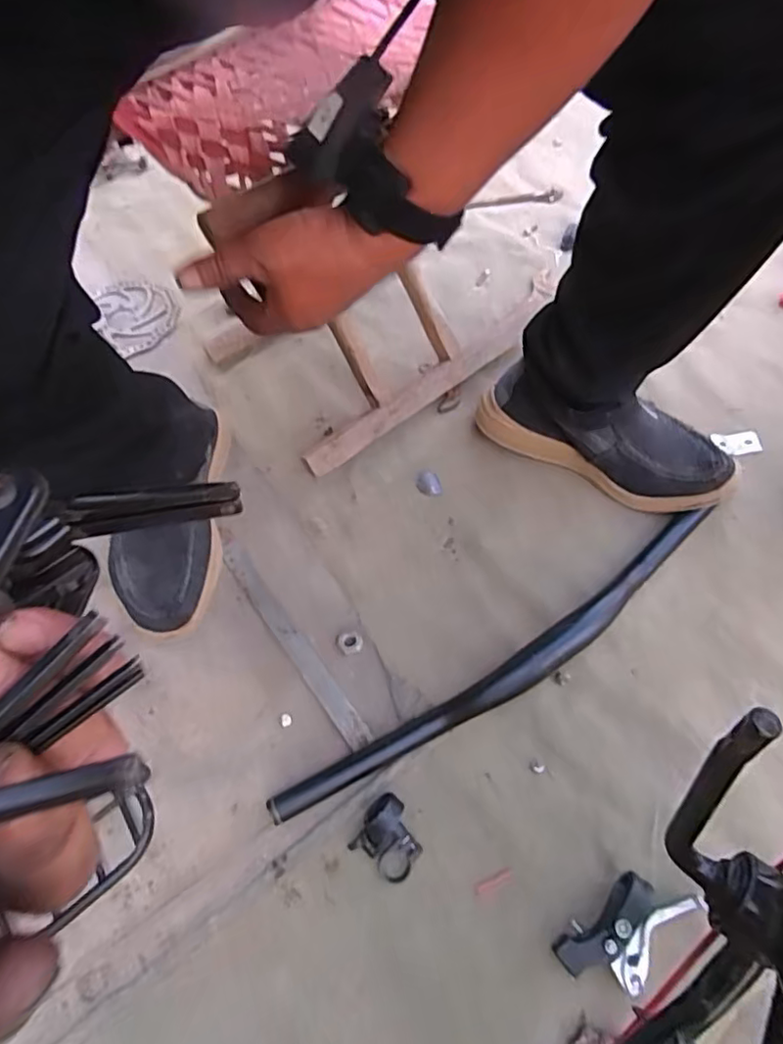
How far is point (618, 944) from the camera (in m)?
0.417
